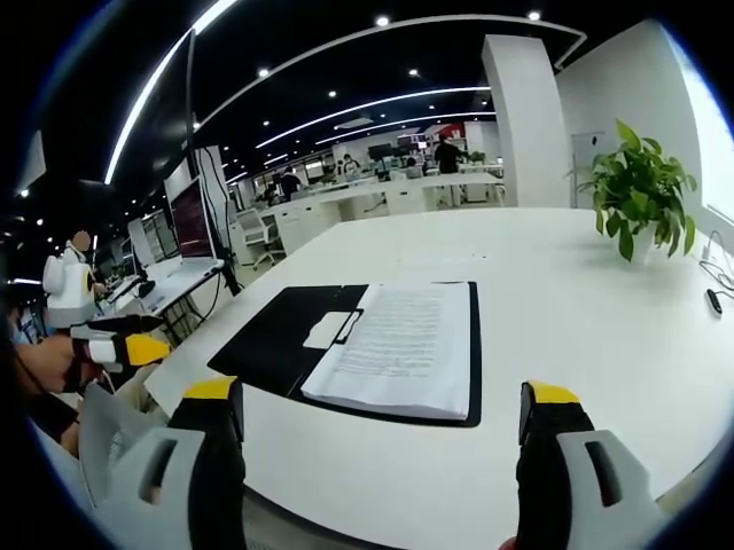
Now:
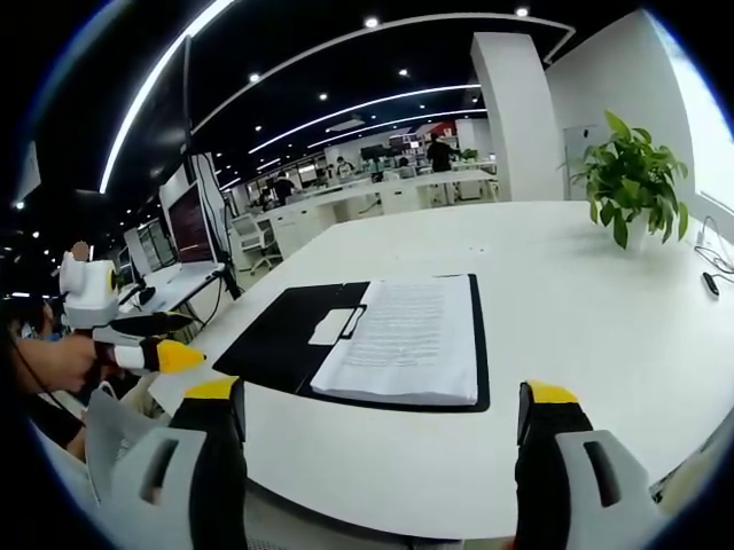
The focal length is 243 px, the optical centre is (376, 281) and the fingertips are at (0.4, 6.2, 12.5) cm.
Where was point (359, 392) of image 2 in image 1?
[350, 400]
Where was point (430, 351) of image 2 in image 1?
[424, 361]
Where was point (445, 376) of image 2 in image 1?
[437, 389]
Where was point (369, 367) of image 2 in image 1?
[361, 374]
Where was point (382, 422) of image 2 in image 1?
[374, 432]
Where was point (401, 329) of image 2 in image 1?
[397, 337]
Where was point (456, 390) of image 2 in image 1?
[446, 404]
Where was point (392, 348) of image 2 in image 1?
[386, 357]
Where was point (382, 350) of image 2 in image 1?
[375, 357]
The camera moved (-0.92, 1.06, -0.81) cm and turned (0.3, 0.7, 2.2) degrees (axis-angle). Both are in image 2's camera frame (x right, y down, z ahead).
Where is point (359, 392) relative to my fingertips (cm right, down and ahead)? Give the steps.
Same point in image 1: (350, 400)
Lens distortion: too large to triangulate
Estimated depth ≈ 27.2 cm
Right of the camera ≈ -2.1 cm
Down from the camera ≈ 13.5 cm
Offset = (right, down, depth) − fingertips = (-2.1, 13.5, 27.2) − (0.4, 6.2, 12.5) = (-2.5, 7.3, 14.7) cm
Between the fingers? no
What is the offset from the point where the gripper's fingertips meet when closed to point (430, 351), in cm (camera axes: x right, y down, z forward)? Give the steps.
Same point in image 1: (424, 361)
Lens distortion: small
With the camera's turn undone = (424, 361) rotated by (-0.3, -0.7, -2.2) degrees = (424, 360)
Parallax in y = 360 − 351 = 9 px, too small to triangulate
Estimated depth ≈ 30.9 cm
Right of the camera ≈ 7.2 cm
Down from the camera ≈ 9.3 cm
Offset = (right, down, depth) − fingertips = (7.2, 9.3, 30.9) − (0.4, 6.2, 12.5) = (6.8, 3.1, 18.4) cm
Between the fingers? no
